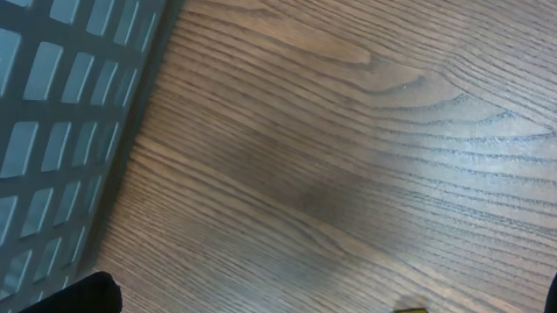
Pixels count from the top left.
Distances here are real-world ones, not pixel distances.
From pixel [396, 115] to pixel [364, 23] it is 0.069 meters.
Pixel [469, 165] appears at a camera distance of 0.250 meters.
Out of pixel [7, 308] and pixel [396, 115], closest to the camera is pixel [7, 308].
